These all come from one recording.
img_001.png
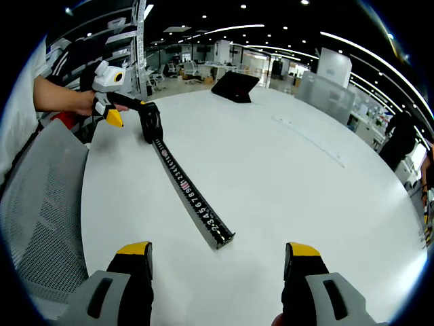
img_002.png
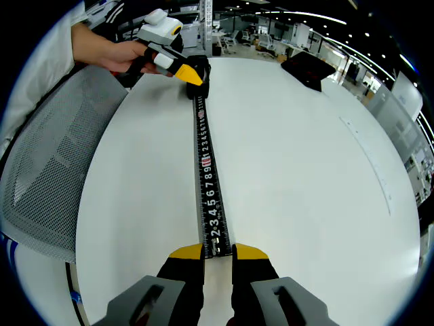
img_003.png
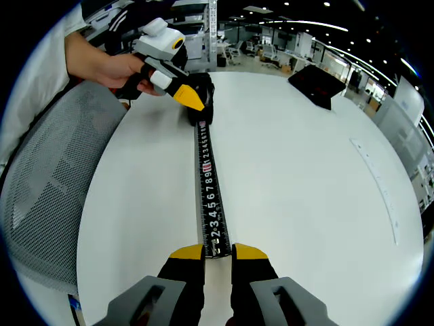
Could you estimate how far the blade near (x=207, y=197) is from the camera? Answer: 147 millimeters
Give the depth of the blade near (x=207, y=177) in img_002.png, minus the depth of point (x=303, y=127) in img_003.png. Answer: -96 millimeters
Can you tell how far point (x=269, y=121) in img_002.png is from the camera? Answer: 222 millimeters
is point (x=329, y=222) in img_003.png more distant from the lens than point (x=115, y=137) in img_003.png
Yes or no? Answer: no
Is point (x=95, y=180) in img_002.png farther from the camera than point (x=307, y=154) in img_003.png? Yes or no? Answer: no
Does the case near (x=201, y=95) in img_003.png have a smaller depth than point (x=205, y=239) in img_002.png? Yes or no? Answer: no
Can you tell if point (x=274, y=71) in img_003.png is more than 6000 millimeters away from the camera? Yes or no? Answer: no
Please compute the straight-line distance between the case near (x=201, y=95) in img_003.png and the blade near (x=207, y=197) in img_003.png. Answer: 165 millimeters
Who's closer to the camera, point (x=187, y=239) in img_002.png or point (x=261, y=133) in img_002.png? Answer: point (x=187, y=239) in img_002.png
